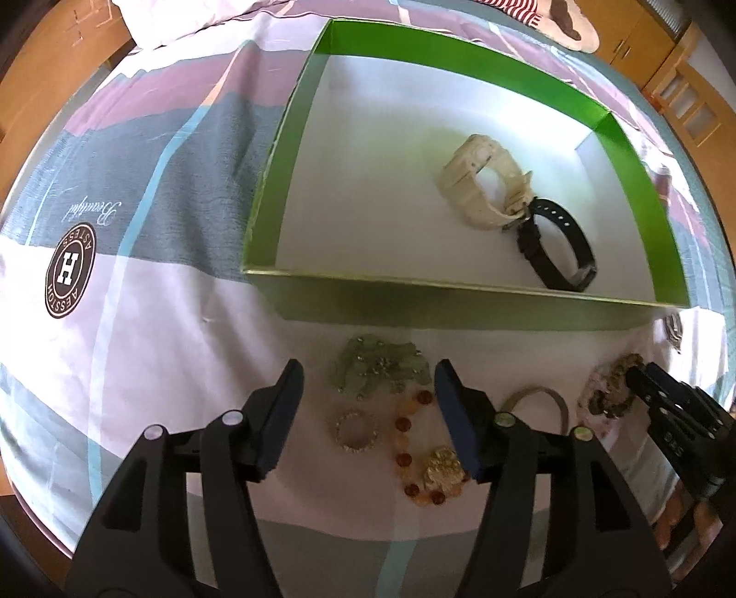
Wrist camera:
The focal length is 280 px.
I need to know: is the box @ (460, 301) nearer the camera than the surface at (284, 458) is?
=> yes
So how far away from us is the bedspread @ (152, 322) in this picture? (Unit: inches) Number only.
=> 5.2
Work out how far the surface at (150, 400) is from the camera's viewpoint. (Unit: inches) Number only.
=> 4.7
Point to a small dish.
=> can't see any small dish
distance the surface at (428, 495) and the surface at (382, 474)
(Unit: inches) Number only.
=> 1.2
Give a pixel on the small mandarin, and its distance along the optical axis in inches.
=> not in this picture
